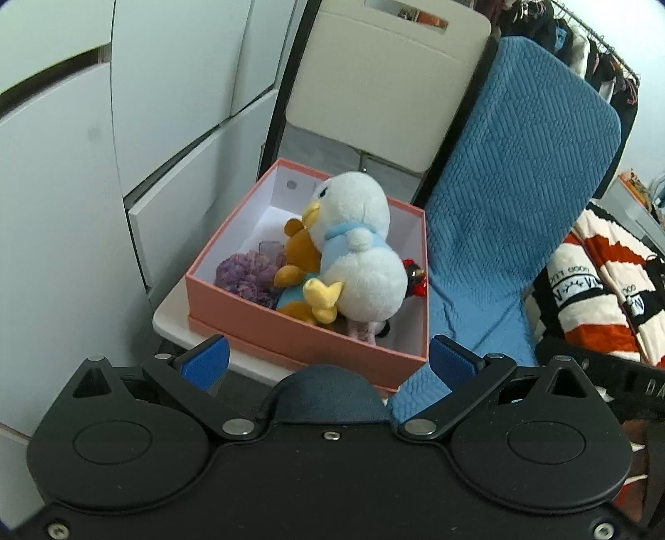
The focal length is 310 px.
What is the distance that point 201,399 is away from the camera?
70mm

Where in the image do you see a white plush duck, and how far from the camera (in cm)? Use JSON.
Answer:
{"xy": [358, 249], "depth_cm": 37.8}

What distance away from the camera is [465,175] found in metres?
0.57

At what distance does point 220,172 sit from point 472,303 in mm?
699

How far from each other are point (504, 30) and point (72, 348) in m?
2.04

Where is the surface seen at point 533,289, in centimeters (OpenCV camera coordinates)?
(55.5, 6.7, 71.2)

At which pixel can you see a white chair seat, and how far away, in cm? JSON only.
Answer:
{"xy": [174, 320], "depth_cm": 43.9}

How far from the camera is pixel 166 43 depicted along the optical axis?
0.33m

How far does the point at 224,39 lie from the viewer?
467 millimetres

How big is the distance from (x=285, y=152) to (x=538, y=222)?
2.004 ft

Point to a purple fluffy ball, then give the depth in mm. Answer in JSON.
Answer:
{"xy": [244, 276], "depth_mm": 464}

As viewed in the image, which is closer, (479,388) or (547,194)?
(479,388)

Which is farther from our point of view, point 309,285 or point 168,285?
point 168,285

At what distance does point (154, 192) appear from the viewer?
1.562ft

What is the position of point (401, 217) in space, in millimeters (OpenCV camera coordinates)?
(153, -101, 644)

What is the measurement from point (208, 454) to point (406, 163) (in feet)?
2.06

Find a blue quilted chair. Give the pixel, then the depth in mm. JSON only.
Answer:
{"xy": [511, 186], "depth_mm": 568}

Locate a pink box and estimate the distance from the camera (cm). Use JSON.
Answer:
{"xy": [291, 332], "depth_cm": 38.5}

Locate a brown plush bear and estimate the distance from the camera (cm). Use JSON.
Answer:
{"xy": [297, 258], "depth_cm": 50.1}

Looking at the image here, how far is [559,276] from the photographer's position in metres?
0.64

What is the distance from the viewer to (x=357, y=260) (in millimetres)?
376

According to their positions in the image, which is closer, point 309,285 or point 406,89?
point 309,285

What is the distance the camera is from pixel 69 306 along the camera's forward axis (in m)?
0.34
